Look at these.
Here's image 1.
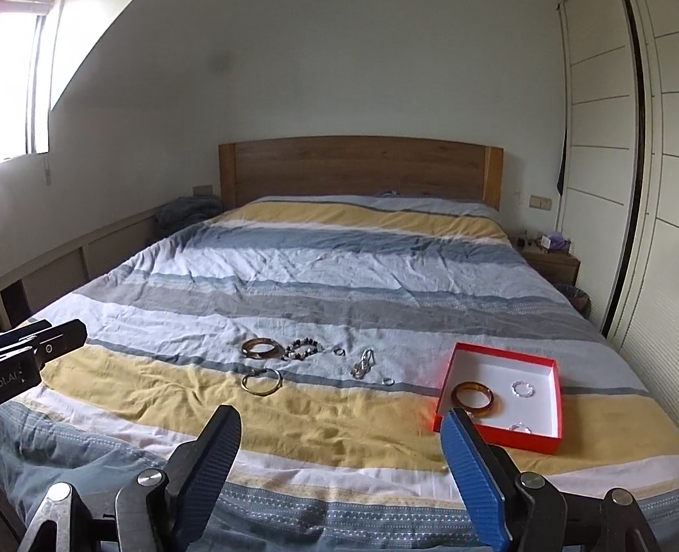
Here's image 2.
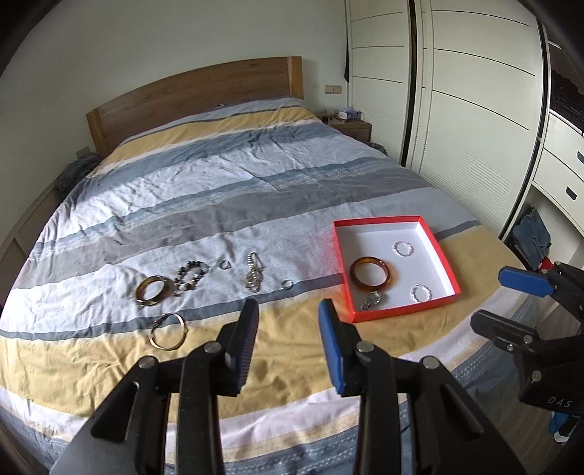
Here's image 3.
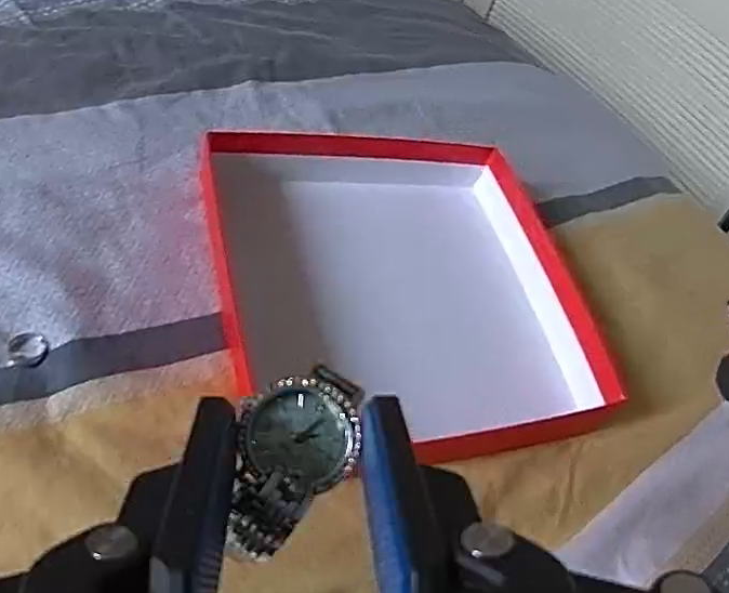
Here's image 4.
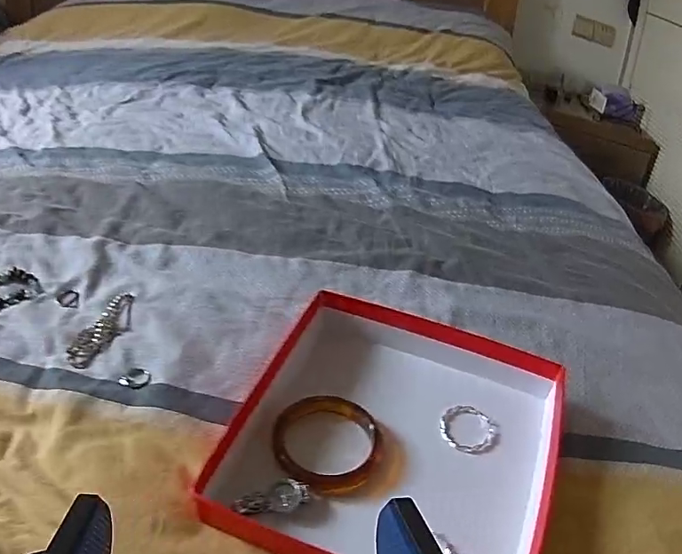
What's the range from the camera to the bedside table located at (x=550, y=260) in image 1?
175 cm
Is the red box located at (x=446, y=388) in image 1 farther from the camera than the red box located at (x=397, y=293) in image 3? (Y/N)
Y
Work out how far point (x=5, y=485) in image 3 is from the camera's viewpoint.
25 cm
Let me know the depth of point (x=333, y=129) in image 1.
206 cm
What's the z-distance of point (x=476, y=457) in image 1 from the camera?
8 cm
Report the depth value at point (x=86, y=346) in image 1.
63 cm
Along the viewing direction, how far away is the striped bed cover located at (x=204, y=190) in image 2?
67 cm
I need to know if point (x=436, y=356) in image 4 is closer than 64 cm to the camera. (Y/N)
Y
